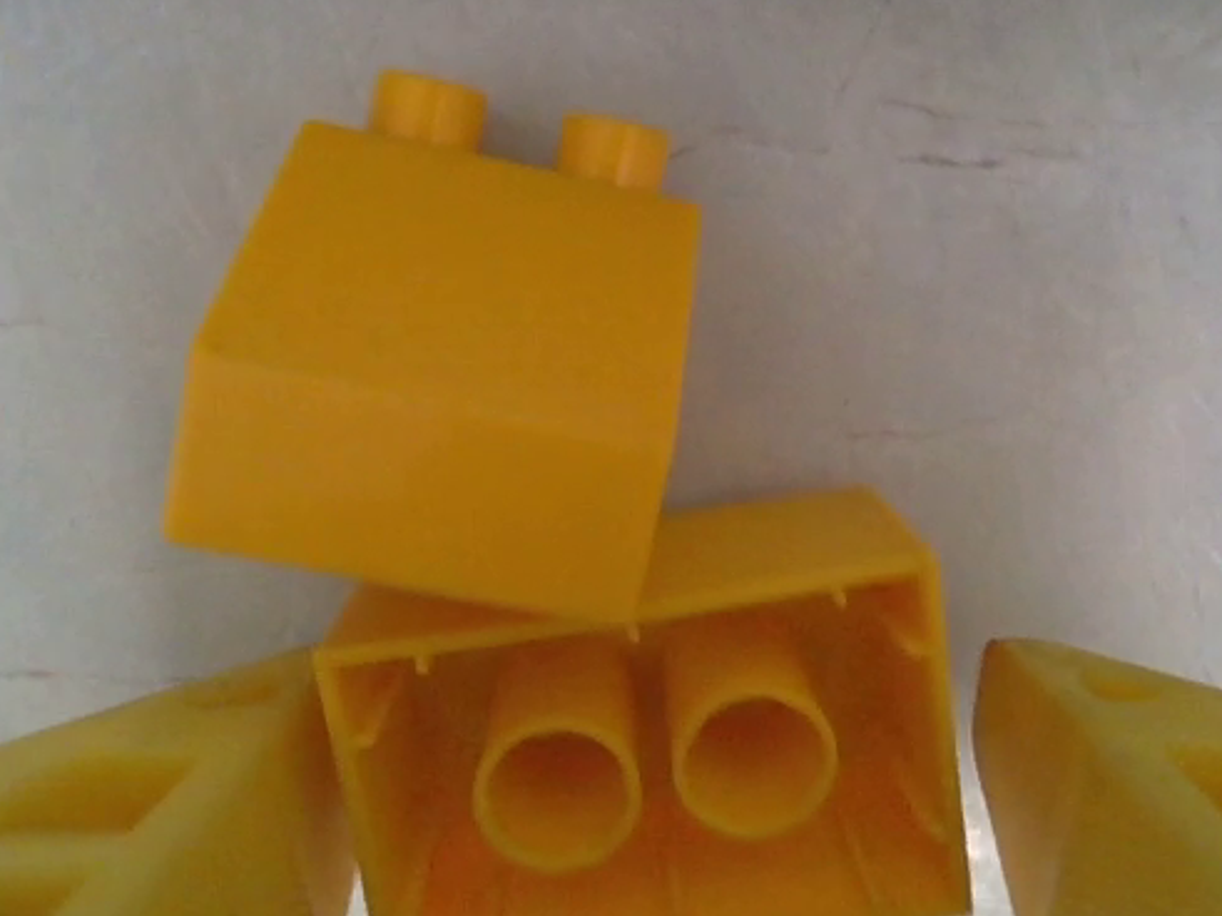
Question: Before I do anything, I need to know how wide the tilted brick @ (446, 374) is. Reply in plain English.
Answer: Around 3.1cm, I'd say.

